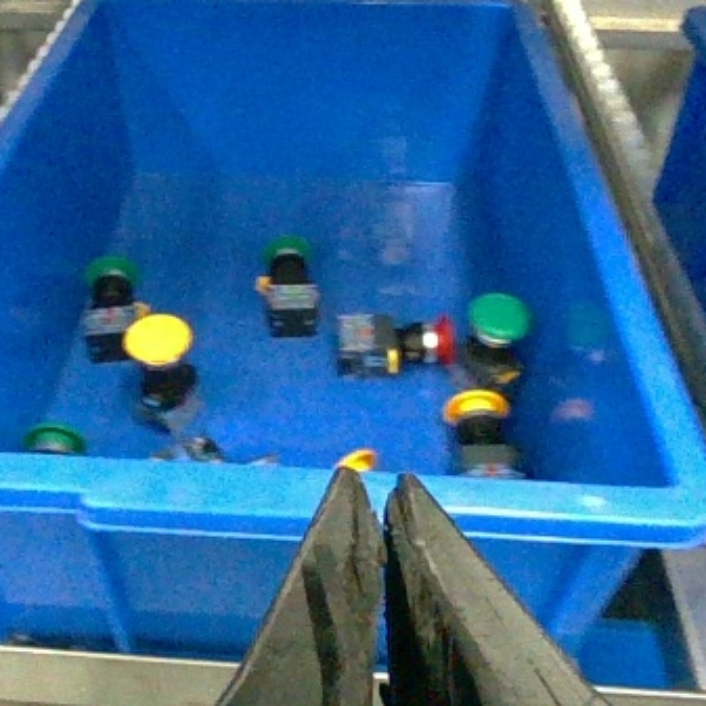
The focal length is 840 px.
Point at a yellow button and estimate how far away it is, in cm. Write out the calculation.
Position in the image: (158, 342)
Opposite edges: (124, 340), (191, 340)
Size in the image = 191 - 124 = 67 px
Real size ≈ 4.3 cm
Depth = focal length * real size / size in the image = 840 * 4.3 / 67 = 53.9 cm
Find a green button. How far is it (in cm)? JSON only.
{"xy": [501, 321], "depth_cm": 54.0}
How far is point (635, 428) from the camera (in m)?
0.36
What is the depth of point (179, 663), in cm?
37.0
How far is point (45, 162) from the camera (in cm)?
55.4
